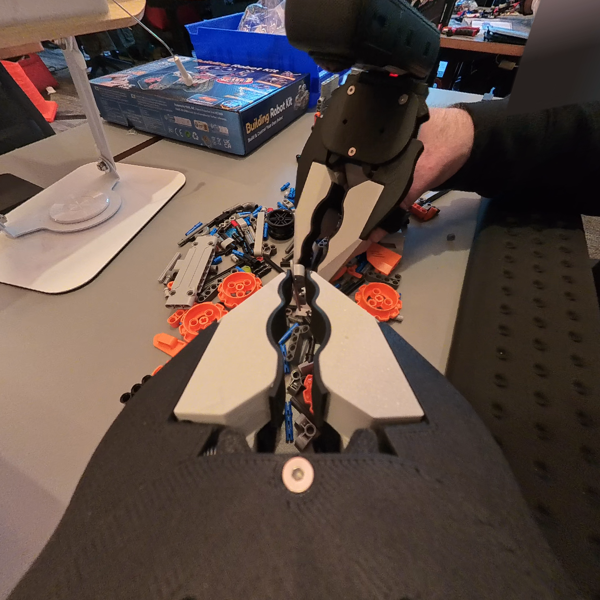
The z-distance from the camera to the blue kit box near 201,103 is 365 mm.
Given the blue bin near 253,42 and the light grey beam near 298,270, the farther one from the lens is the blue bin.
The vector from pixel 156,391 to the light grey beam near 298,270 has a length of 89 mm.
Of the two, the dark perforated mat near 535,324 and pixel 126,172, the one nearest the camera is the dark perforated mat near 535,324.
